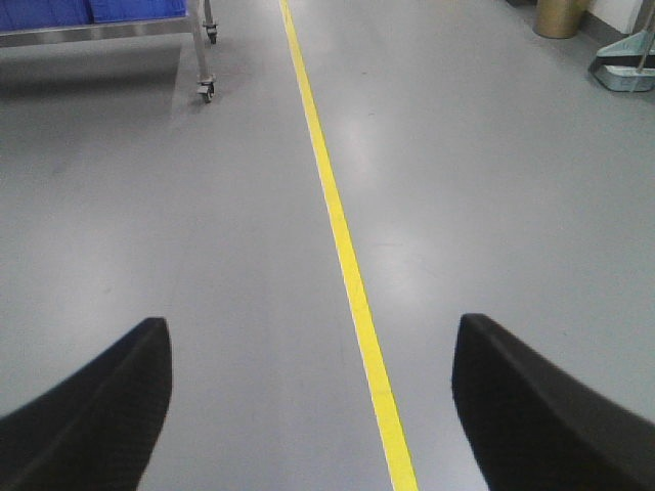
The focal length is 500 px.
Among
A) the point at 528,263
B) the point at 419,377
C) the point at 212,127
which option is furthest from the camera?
the point at 212,127

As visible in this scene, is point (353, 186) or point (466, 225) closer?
point (466, 225)

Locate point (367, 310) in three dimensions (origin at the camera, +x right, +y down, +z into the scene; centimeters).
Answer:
(15.2, 25.3, 145.5)

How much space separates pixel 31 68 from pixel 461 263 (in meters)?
2.586

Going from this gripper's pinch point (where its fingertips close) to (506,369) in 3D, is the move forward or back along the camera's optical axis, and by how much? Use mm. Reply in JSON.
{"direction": "back", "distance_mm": 27}

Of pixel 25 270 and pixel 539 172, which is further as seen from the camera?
pixel 539 172

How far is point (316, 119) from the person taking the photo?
2.294 meters

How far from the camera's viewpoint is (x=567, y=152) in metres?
2.028

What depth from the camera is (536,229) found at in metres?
1.694

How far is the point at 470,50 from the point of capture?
2.809m

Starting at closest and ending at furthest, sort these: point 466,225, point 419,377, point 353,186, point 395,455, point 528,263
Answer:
point 395,455, point 419,377, point 528,263, point 466,225, point 353,186

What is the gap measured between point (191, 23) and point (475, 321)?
93.72 inches

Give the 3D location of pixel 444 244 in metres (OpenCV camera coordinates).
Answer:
(0.422, 0.073, 1.649)

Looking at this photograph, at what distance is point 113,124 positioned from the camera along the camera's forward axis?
2316 millimetres

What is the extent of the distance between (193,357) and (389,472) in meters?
0.573

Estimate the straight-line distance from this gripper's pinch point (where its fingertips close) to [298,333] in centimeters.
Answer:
131.3

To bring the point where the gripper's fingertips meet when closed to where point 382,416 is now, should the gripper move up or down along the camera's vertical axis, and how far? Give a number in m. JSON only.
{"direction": "down", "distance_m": 0.435}

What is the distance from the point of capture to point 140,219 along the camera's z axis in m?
1.797

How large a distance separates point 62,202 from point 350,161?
1102 millimetres

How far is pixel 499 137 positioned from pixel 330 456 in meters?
1.517

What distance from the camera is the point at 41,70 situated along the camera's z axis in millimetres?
2804

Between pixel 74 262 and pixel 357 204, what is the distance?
970mm

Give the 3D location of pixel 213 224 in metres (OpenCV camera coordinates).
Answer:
(-0.355, 0.006, 1.763)

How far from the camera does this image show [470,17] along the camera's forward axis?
10.460ft

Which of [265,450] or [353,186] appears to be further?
[353,186]

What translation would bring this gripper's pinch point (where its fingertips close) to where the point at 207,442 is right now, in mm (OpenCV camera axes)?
(-251, 480, 1060)

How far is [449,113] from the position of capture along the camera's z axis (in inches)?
90.57
